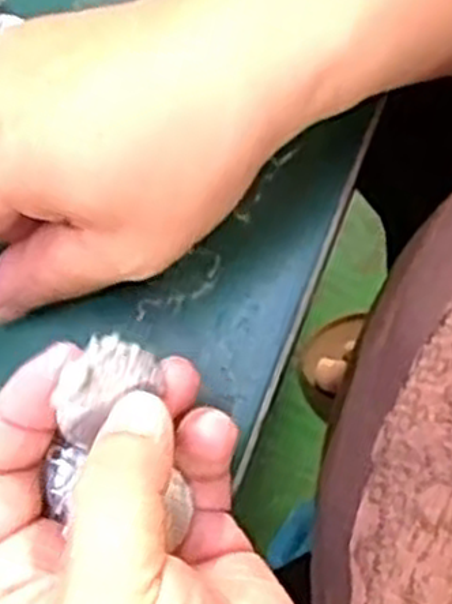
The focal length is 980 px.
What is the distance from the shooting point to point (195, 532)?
25.4 centimetres

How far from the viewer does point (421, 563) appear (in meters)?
0.208

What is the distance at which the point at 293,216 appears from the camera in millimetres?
300

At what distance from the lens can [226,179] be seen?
0.810 ft

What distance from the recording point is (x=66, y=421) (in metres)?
0.238

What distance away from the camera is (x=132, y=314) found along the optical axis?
0.295m

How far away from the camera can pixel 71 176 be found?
23.2 centimetres

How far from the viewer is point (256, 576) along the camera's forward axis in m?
0.253

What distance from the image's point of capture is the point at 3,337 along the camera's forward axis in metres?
0.295
